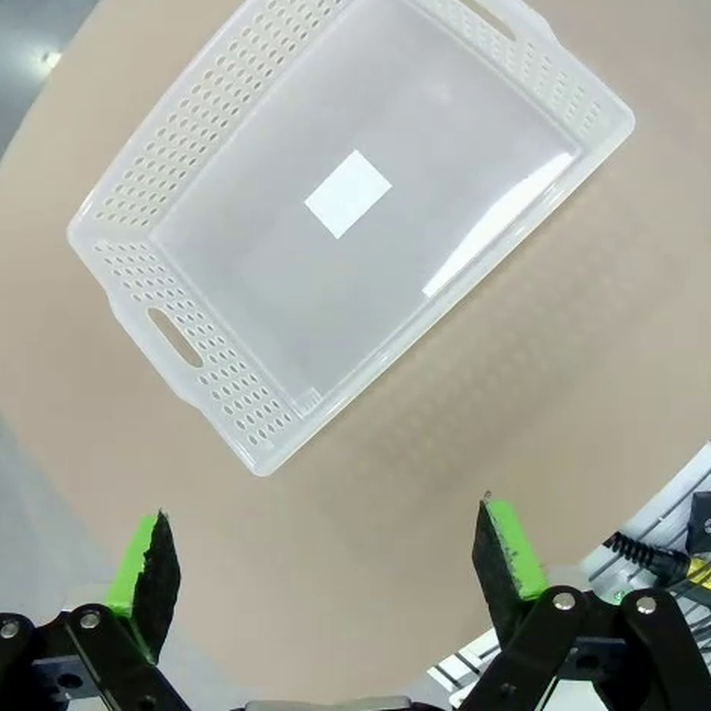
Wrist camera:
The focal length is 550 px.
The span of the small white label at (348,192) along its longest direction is 5.1 centimetres.
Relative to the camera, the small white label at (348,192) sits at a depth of 34.6 centimetres.
